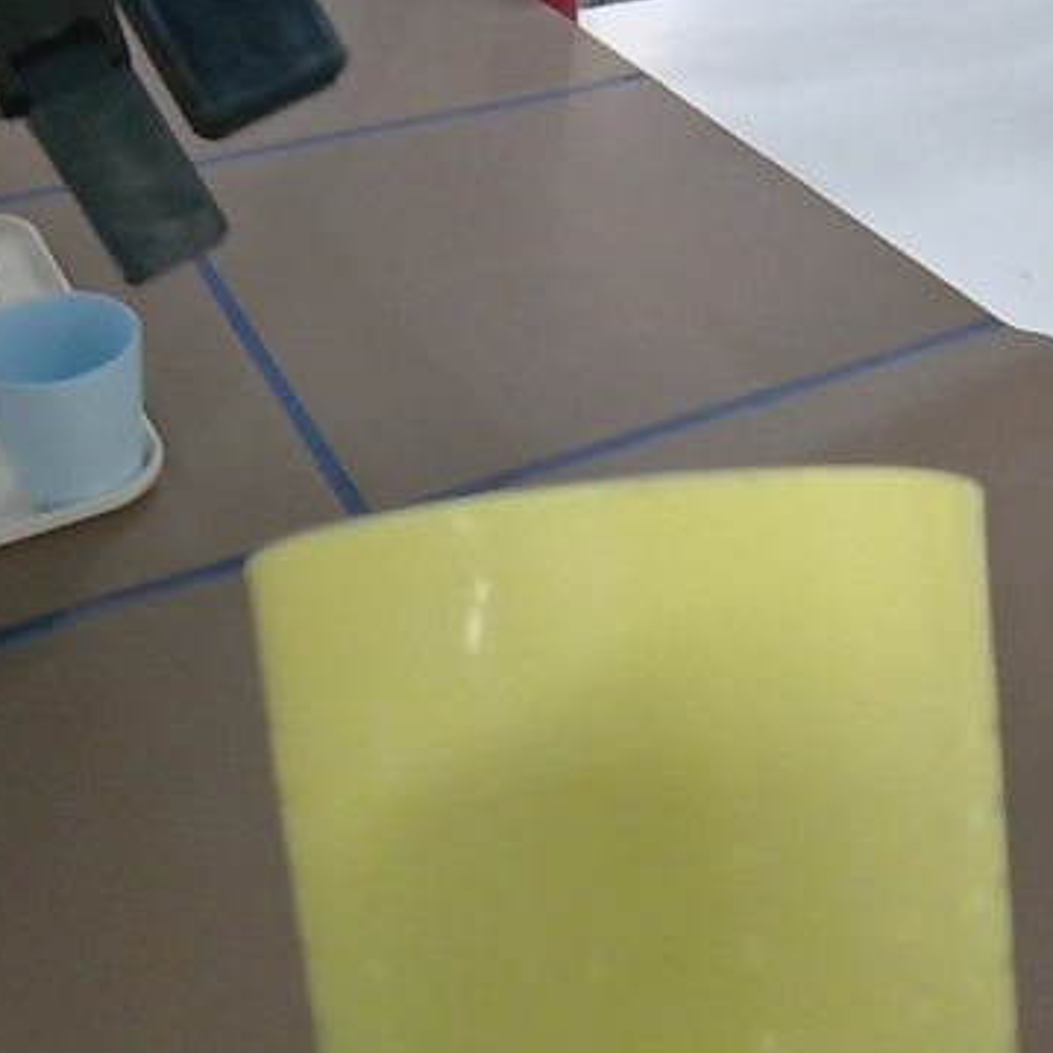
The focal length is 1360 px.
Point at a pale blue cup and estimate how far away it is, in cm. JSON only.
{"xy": [54, 362], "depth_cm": 63.4}
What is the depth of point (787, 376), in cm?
74.9
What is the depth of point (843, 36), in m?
1.431
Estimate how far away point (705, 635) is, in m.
0.113
